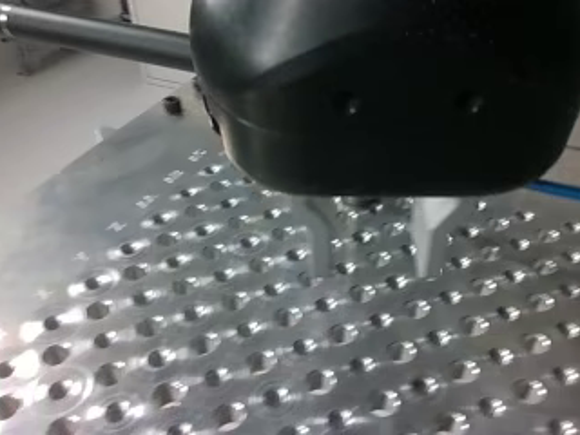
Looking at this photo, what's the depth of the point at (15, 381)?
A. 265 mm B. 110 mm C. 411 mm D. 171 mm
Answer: D
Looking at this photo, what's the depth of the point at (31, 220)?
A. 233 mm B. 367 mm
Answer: A
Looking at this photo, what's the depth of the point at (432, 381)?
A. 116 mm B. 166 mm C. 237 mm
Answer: B
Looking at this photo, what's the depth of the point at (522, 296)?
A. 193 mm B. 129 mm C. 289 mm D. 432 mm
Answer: A
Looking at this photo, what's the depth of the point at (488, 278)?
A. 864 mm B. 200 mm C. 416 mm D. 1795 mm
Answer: B
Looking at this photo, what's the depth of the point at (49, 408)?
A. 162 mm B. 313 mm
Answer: A
